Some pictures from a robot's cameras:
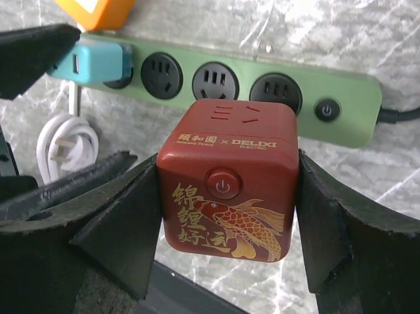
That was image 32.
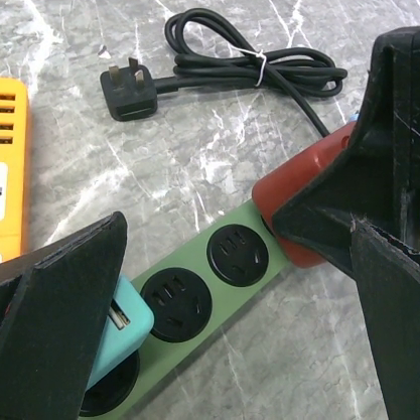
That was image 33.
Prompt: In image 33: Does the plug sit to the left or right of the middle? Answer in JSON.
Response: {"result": "left"}

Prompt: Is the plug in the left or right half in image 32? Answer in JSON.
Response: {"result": "left"}

